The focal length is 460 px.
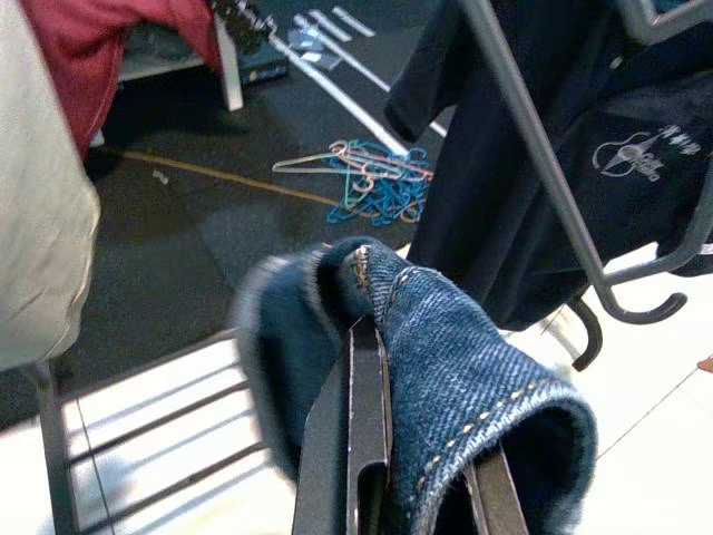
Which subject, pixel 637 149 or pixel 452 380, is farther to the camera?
pixel 637 149

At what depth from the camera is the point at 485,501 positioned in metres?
0.06

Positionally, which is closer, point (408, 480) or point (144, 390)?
point (408, 480)

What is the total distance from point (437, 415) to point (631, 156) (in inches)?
20.03

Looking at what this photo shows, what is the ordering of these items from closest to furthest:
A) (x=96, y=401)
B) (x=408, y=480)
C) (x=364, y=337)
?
(x=408, y=480) → (x=364, y=337) → (x=96, y=401)

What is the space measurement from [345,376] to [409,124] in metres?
0.49

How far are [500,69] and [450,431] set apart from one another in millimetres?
438

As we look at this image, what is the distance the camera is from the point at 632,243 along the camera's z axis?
0.54 meters

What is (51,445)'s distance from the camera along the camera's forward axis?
0.68 metres

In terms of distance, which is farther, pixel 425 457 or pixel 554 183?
pixel 554 183

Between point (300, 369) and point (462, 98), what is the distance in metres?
0.46

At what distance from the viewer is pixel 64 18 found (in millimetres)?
979

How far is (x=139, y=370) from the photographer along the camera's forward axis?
0.88 metres

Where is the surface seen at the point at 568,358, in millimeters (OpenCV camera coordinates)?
(466, 202, 1025)

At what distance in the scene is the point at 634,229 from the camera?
1.719 feet

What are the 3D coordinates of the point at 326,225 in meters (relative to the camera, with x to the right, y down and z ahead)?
(-0.089, -0.110, 1.182)

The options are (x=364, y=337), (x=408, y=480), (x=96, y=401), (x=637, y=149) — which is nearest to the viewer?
(x=408, y=480)

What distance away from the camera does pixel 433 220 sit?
615 millimetres

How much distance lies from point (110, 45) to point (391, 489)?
49.02 inches

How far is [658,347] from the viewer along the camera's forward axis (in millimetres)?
1063

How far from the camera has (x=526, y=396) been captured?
66 mm

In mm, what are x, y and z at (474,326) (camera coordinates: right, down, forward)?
(20, 10, 82)
